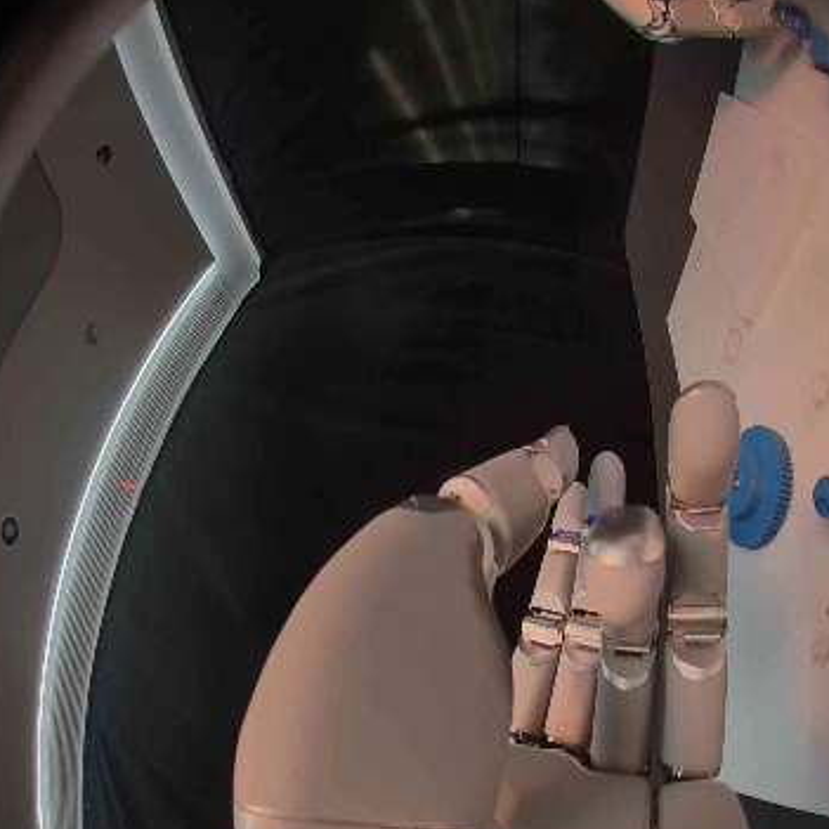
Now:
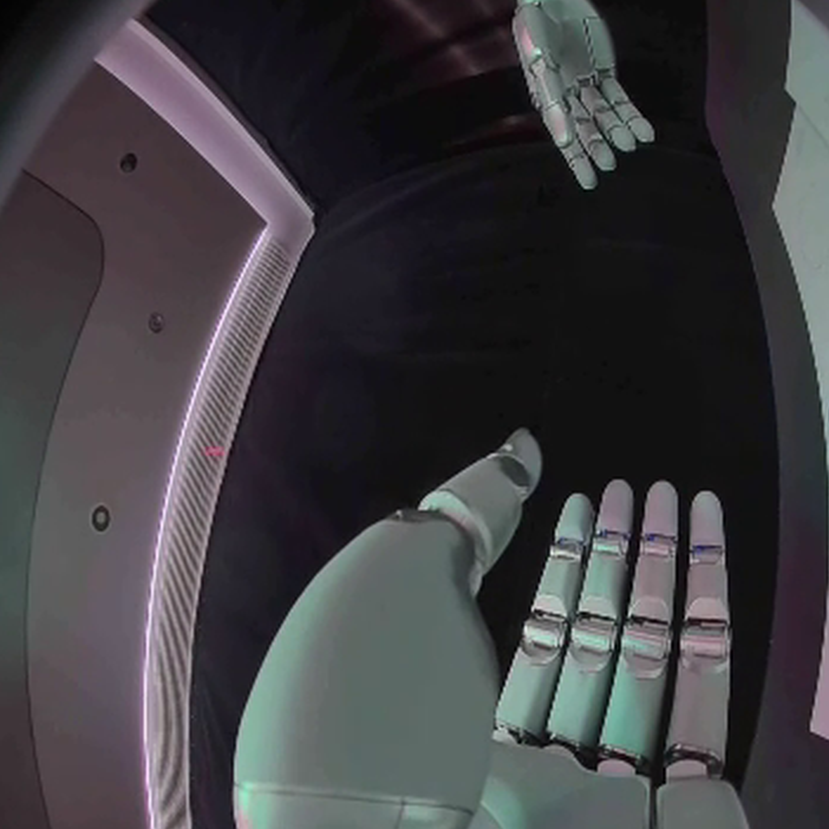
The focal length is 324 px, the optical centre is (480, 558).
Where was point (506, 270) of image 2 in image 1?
[432, 353]
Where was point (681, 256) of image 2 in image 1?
[594, 355]
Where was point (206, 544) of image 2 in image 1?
[109, 585]
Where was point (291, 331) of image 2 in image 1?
[221, 377]
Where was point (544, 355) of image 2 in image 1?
[459, 438]
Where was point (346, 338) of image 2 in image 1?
[272, 395]
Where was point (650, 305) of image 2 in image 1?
[562, 399]
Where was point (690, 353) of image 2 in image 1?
[596, 444]
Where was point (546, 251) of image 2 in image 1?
[471, 340]
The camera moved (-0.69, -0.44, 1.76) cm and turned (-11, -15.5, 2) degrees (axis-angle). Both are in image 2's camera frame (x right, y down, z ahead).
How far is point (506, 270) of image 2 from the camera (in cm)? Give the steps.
Same point in image 1: (432, 353)
Lens distortion: too large to triangulate
Estimated depth ≈ 70.8 cm
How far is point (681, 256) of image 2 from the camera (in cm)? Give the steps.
Same point in image 1: (594, 355)
Lens distortion: too large to triangulate
Estimated depth ≈ 54.7 cm
